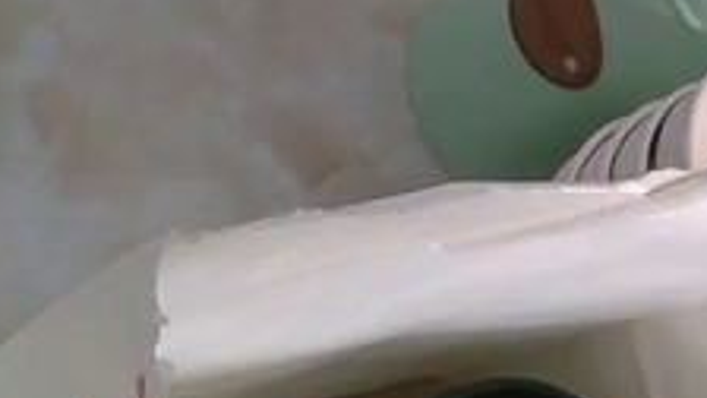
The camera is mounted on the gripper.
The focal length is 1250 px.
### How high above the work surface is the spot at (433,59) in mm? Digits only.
18

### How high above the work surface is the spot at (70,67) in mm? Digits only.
0

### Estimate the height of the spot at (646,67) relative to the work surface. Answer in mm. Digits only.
113

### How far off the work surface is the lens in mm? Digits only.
367

